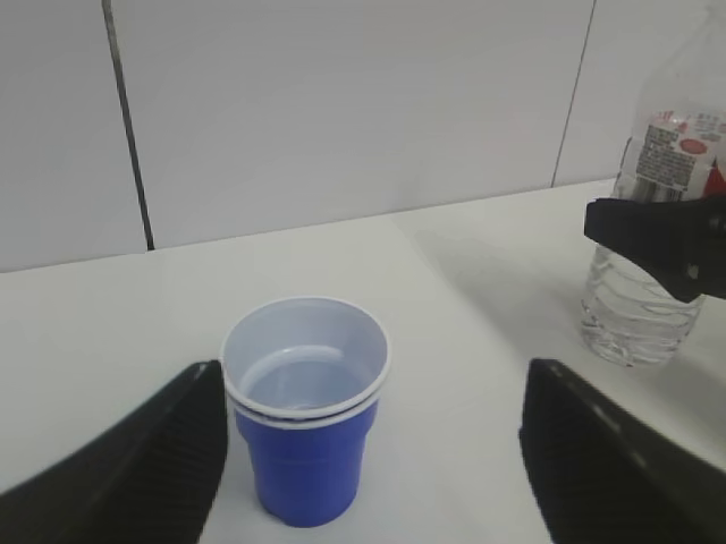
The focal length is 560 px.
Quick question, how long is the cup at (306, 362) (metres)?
0.097 metres
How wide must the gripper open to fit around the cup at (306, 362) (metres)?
0.058 metres
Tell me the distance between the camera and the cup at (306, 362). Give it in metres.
0.262 metres
